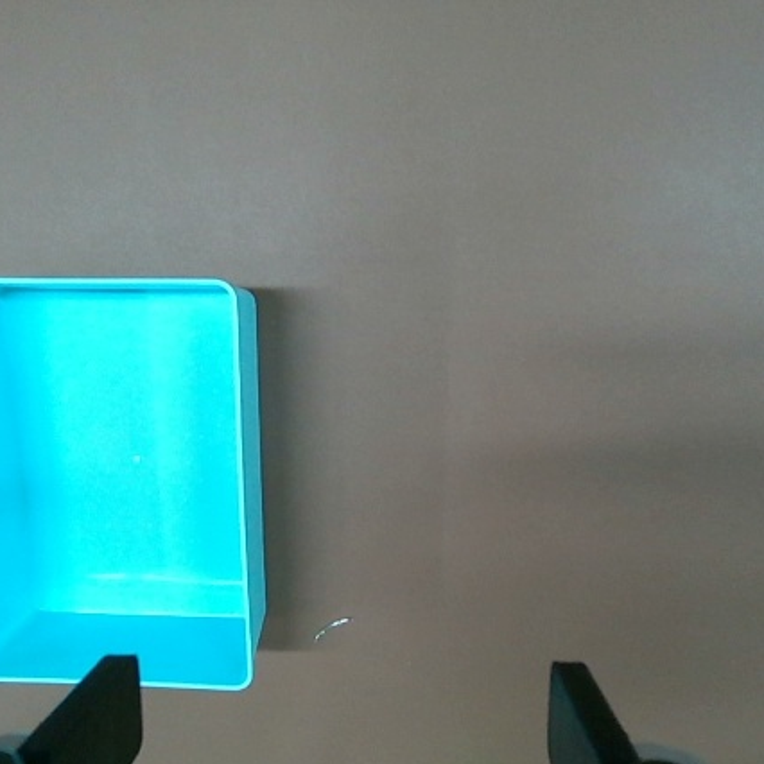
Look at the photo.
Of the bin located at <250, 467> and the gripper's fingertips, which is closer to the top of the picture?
The bin located at <250, 467> is nearer the top of the picture than the gripper's fingertips.
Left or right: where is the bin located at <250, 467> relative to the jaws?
Left, no doubt.
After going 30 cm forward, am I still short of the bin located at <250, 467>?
yes
